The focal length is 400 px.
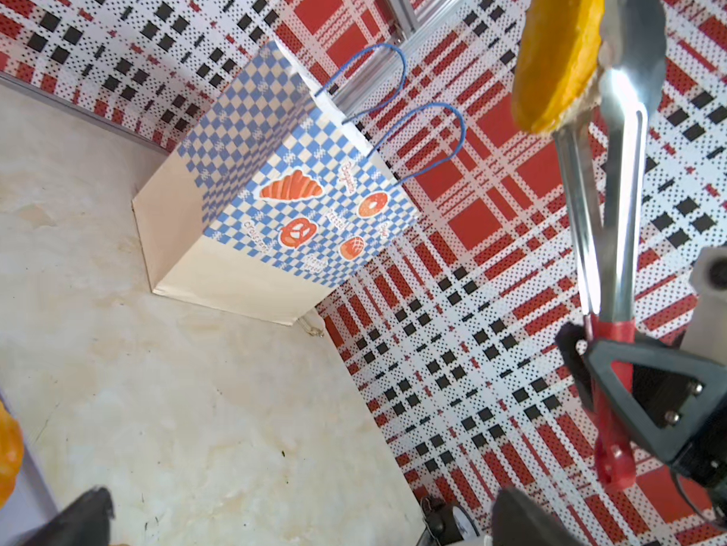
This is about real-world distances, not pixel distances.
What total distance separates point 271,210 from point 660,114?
2.067 feet

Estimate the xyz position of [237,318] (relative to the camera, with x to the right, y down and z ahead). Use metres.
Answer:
(-0.187, 0.061, 0.566)

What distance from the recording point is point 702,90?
0.690 meters

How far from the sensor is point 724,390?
27.5 cm

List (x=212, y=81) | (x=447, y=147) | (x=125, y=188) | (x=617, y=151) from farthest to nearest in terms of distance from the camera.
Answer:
(x=447, y=147) > (x=212, y=81) > (x=125, y=188) > (x=617, y=151)

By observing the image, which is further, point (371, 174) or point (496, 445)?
point (496, 445)

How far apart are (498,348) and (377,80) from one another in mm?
552

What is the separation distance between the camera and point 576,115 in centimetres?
26.0

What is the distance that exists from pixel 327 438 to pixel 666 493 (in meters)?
0.505

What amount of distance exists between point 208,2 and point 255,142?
0.305 meters

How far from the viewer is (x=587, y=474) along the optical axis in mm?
697

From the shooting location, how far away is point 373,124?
873 millimetres

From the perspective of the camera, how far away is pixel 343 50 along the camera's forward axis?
0.795m

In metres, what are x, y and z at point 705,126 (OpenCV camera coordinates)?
(0.493, -0.202, 0.686)

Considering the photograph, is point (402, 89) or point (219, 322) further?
point (402, 89)

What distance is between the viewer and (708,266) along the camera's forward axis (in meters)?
0.311

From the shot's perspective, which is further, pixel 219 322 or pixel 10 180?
pixel 219 322

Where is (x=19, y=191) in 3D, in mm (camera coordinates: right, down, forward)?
(-357, -80, 366)

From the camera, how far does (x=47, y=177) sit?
1.340 ft

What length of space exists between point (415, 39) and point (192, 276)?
64.9cm

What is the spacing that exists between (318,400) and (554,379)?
395mm

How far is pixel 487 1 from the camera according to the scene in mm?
810

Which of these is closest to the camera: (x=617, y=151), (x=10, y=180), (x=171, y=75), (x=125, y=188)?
(x=617, y=151)
